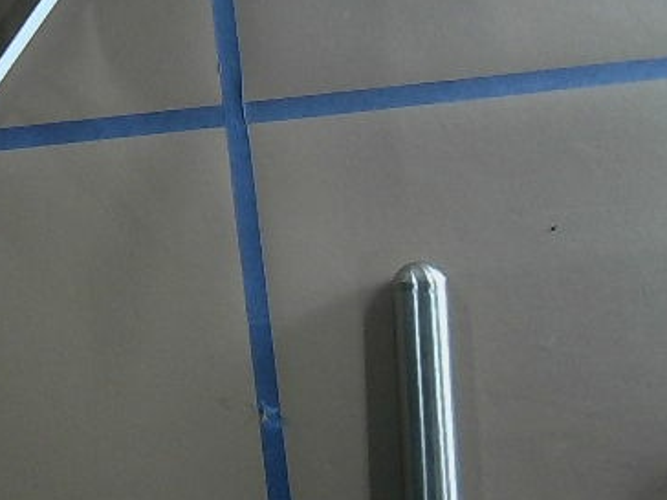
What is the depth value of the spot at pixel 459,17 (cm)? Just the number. 38.7
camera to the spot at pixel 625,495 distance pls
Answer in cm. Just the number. 39.4
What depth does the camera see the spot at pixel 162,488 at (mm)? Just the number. 365
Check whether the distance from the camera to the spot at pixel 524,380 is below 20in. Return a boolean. True
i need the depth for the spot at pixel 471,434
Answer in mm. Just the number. 385
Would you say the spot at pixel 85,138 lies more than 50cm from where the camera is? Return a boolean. False
